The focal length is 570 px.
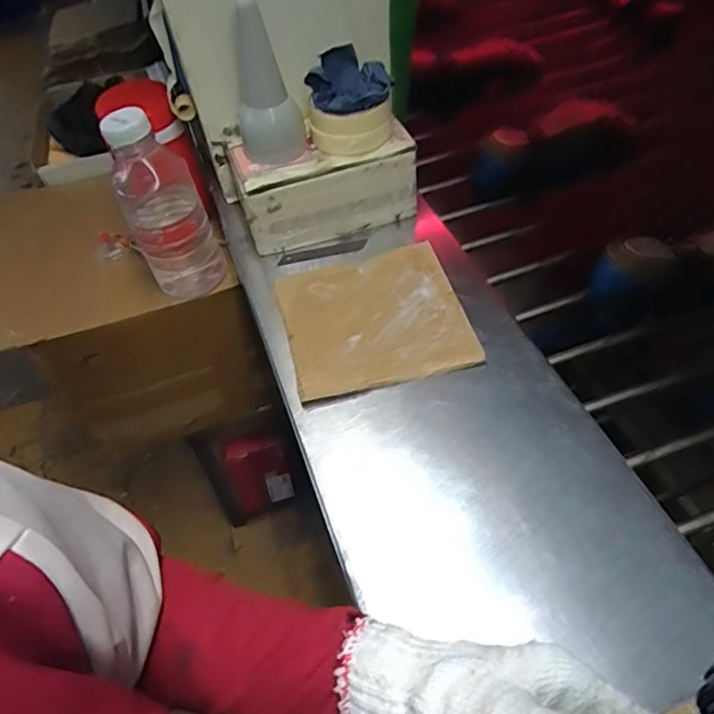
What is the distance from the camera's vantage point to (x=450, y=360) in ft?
1.736

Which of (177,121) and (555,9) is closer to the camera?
(177,121)

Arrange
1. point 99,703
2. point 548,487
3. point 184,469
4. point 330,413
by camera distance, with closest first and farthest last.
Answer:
1. point 99,703
2. point 548,487
3. point 330,413
4. point 184,469

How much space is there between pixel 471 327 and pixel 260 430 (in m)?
0.581

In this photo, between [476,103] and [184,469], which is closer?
[476,103]

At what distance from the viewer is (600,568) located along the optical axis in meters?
0.403

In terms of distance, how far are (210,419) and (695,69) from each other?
38.68 inches

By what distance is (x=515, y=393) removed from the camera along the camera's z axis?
50.7 centimetres

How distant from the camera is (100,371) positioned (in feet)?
2.606

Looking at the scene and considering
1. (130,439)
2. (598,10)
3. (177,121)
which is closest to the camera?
(177,121)

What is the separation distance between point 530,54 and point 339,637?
3.239 ft

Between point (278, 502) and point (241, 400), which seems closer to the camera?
point (241, 400)

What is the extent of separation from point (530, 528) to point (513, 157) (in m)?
0.494

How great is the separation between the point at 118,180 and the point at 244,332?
0.269m

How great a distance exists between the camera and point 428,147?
0.848 metres

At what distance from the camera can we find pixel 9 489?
0.754 ft

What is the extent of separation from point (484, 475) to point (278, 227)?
1.153 ft

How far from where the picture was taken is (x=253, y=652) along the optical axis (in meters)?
0.303

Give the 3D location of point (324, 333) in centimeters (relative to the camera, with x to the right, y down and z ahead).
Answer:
(-3.1, -2.2, 55.8)

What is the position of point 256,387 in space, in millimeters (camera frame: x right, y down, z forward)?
(-165, 50, 943)

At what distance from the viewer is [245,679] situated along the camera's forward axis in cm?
30.3

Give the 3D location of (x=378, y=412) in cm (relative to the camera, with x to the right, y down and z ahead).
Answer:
(1.9, 4.9, 50.6)

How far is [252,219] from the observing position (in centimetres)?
61.4
